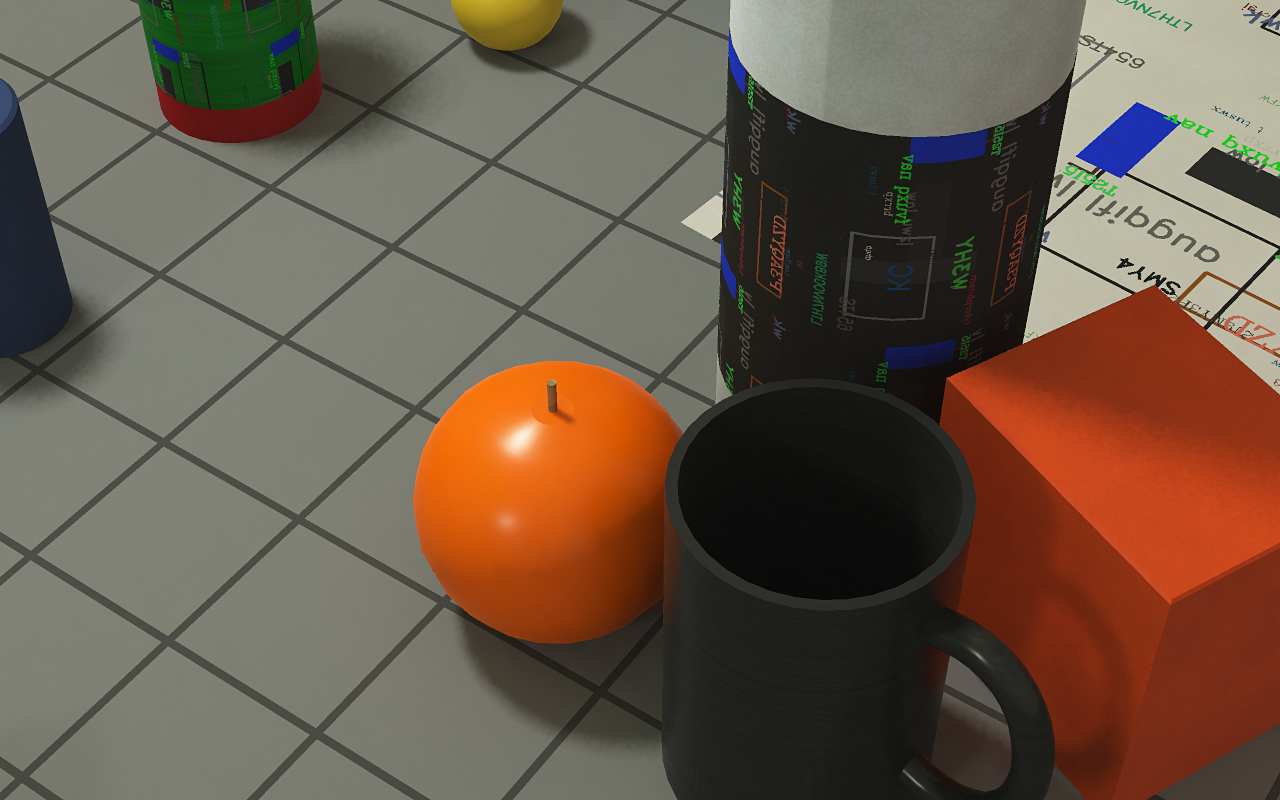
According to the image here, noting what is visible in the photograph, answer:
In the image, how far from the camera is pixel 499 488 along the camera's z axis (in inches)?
20.66

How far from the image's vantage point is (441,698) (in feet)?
1.833

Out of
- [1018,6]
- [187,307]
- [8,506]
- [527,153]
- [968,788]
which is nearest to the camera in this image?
[1018,6]

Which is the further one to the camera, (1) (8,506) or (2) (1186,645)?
(1) (8,506)

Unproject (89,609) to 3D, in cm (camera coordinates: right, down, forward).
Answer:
(-15.8, 6.0, 58.0)

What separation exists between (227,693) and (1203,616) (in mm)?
262

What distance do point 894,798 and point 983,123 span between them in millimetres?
171

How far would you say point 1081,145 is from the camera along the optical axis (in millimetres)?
728

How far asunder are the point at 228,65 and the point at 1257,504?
39.2 cm

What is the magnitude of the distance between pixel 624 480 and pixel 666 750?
7.3cm

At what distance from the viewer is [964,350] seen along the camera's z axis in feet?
1.776

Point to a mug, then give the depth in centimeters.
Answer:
(814, 666), 46.2 centimeters

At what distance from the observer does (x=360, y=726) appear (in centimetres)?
55.2

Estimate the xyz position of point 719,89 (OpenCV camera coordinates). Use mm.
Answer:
(30, -115, 752)

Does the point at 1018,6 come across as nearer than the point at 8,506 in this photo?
Yes

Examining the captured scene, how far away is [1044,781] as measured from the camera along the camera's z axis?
469 millimetres

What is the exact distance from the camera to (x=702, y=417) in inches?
19.22

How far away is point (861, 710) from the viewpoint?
18.75 inches
